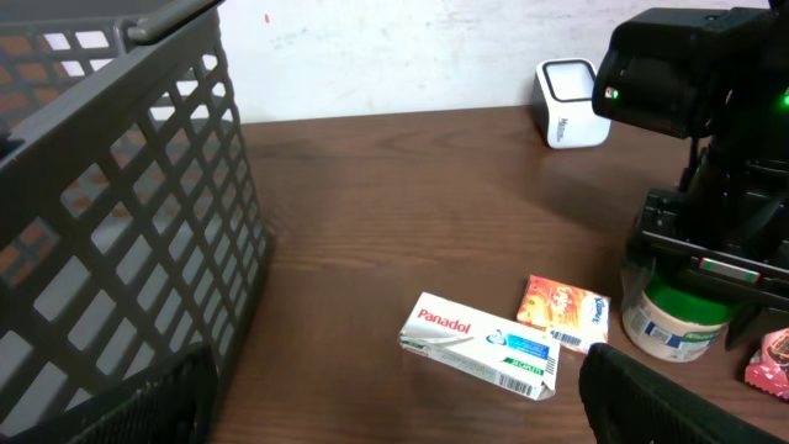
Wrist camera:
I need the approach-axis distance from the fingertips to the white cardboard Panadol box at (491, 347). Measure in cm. It's 18.1 centimeters.
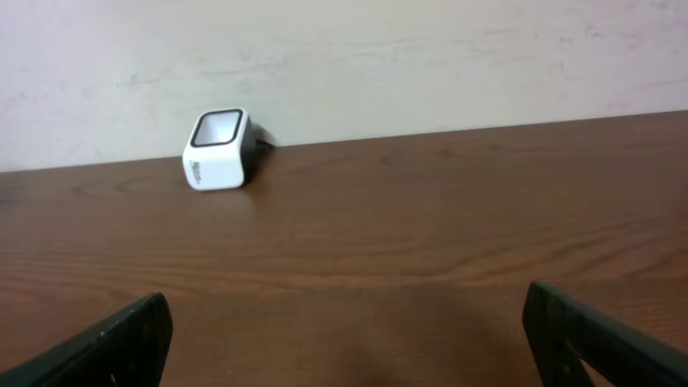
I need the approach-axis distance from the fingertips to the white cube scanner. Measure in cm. It's 39.1 centimeters.
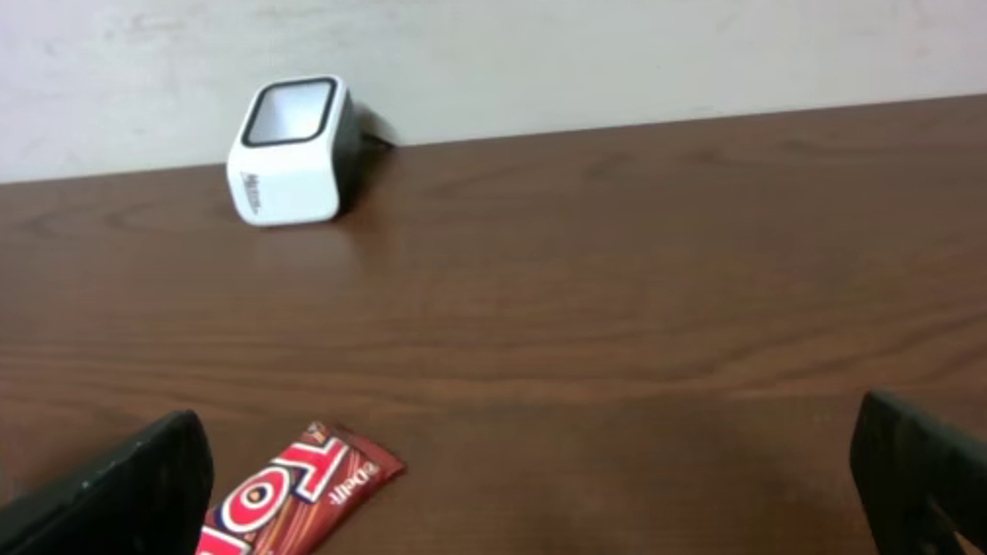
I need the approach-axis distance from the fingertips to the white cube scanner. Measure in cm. It's 37.8 centimeters.
